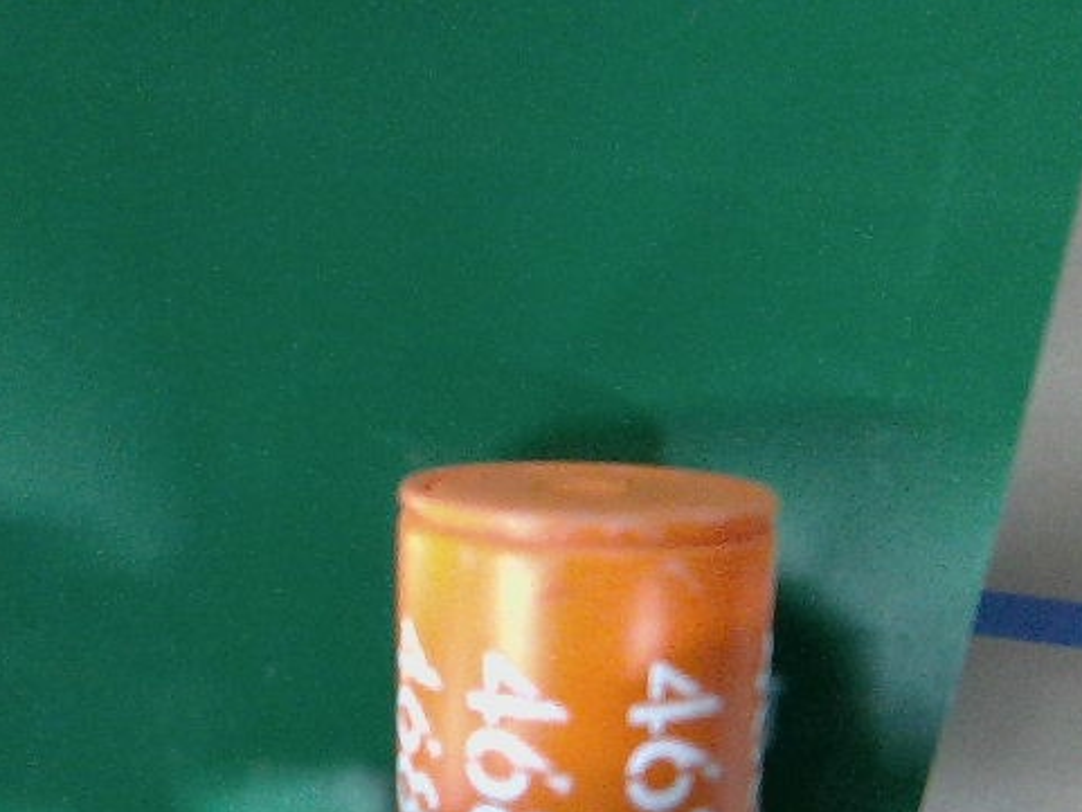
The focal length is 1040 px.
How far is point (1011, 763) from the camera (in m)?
0.232
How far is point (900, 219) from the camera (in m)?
0.138
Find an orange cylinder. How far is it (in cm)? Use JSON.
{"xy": [583, 759], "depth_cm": 11.5}
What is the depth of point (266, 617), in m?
0.153
